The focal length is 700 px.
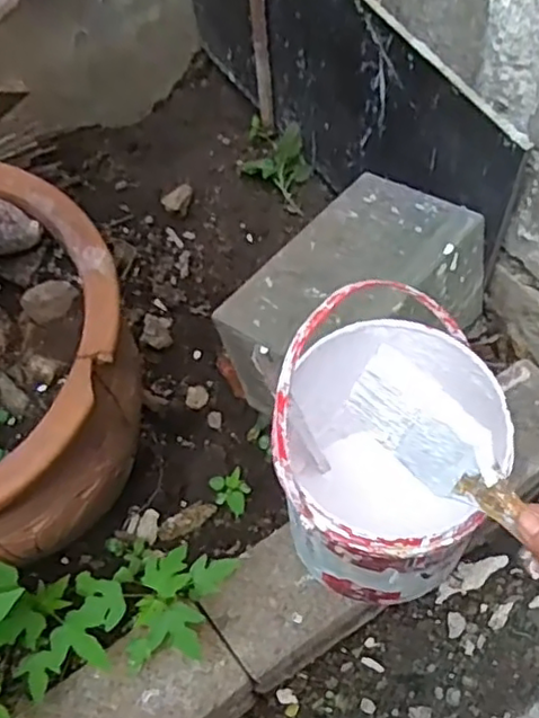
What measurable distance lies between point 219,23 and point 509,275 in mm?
571

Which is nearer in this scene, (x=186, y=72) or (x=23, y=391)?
(x=23, y=391)

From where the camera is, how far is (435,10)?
71.4 cm

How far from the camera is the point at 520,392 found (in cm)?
70.7

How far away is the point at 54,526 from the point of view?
0.626 metres

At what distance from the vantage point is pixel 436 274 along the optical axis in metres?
0.706

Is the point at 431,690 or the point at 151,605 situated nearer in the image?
the point at 151,605

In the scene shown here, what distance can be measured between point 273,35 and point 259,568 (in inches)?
25.32

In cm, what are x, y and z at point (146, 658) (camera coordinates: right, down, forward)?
(-10.7, 26.0, 58.3)

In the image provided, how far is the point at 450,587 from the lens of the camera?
732 mm

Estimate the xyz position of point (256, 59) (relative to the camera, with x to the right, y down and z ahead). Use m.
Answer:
(-0.007, -0.361, 0.988)

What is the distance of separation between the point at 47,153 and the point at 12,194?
1.236ft

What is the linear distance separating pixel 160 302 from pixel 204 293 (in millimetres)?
56

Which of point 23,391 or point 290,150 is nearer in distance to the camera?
point 23,391

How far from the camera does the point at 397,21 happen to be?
2.472 feet

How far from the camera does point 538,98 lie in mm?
643

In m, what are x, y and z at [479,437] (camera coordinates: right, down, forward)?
(0.118, 0.045, 0.381)

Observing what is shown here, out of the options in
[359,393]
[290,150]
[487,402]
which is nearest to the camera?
[359,393]

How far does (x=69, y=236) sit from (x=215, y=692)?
41.5 centimetres

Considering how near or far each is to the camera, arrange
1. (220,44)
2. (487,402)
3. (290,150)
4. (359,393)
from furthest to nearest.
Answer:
1. (220,44)
2. (290,150)
3. (487,402)
4. (359,393)

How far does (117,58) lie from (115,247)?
28.4 cm

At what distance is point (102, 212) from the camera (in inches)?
39.76

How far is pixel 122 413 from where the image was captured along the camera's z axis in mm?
644
